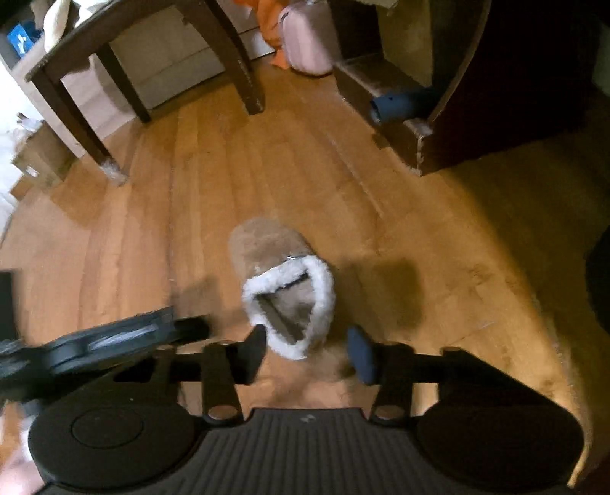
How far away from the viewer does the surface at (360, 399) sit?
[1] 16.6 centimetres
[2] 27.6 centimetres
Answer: [2] 27.6 centimetres
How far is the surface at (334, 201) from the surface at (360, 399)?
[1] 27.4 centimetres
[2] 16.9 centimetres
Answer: [1] 27.4 centimetres
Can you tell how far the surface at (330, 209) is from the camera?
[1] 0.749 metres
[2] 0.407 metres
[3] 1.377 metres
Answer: [2] 0.407 metres
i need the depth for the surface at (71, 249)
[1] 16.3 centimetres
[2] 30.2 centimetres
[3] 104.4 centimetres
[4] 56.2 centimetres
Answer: [4] 56.2 centimetres
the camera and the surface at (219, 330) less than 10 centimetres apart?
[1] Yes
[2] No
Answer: [2] No
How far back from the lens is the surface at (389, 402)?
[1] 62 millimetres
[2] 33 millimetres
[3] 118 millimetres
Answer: [1] 62 millimetres
